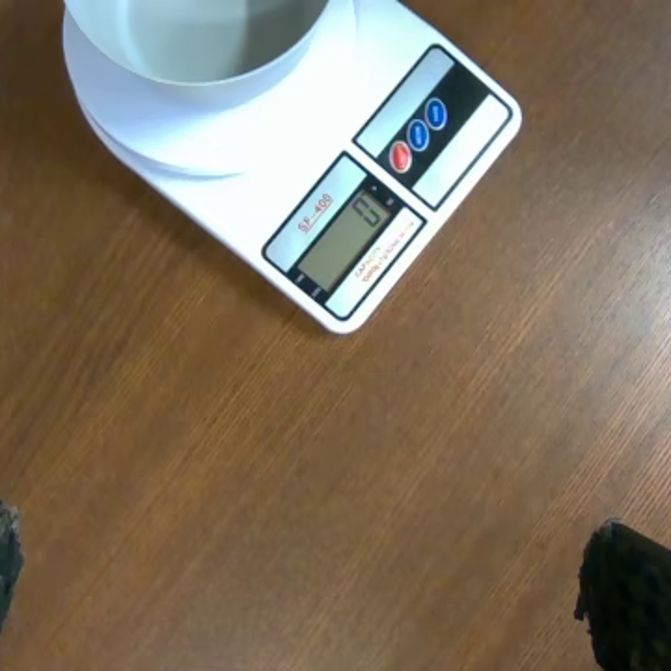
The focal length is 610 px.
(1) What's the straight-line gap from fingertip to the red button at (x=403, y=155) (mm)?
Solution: 251 mm
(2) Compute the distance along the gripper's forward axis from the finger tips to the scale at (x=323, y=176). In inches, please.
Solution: 9.3 in
